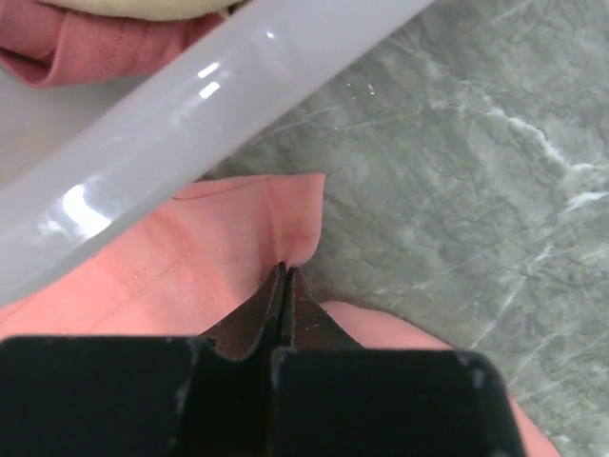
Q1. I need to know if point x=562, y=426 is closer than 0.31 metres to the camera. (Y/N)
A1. Y

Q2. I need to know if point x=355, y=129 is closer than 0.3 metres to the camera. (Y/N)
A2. Y

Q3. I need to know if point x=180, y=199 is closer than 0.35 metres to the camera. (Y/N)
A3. Y

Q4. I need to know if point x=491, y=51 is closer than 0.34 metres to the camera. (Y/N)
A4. Y

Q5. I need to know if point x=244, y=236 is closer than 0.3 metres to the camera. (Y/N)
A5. Y

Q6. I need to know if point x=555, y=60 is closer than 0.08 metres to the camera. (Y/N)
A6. N

